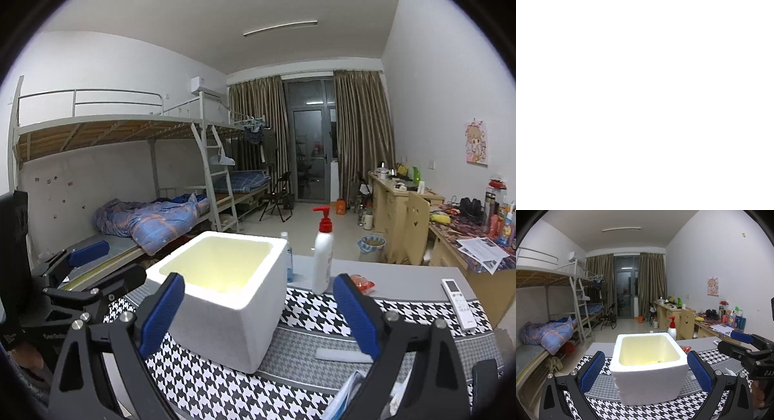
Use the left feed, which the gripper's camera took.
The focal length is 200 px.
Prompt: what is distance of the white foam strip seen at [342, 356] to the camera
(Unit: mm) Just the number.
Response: 246

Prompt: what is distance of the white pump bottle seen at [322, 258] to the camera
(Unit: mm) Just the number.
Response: 388

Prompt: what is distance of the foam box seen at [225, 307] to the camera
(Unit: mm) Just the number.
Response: 191

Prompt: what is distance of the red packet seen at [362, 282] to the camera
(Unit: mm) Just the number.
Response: 396

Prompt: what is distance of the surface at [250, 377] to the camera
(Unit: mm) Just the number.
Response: 236

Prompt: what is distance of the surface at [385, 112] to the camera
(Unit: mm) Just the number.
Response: 2704

